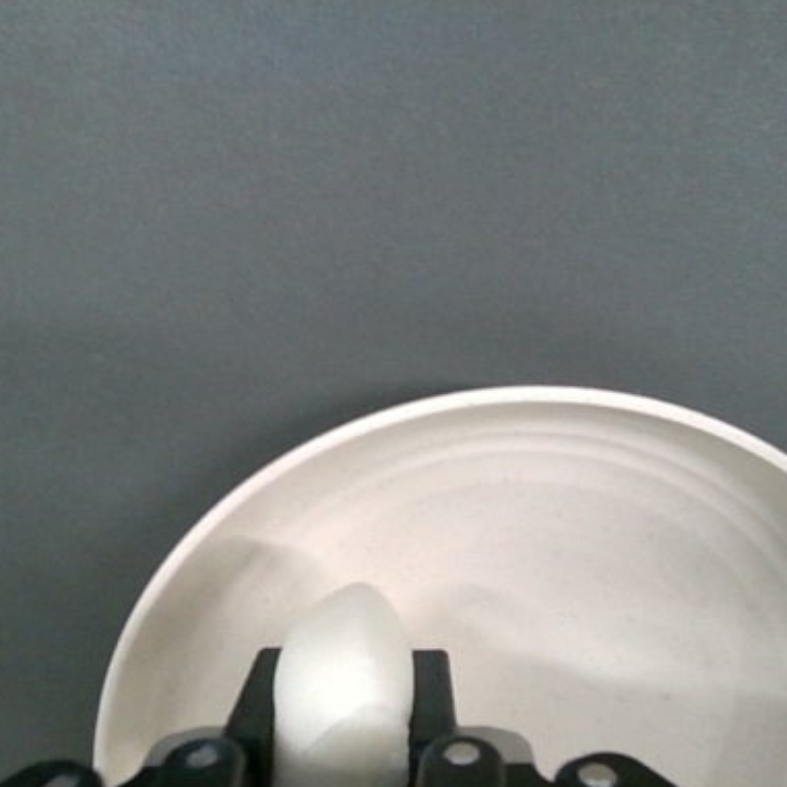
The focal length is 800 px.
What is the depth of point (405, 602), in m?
0.20
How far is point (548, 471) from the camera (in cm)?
18.9
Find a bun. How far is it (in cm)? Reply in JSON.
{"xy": [339, 721], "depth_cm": 12.5}
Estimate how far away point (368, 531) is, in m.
0.19
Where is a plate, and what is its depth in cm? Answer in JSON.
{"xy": [666, 564], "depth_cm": 19.6}
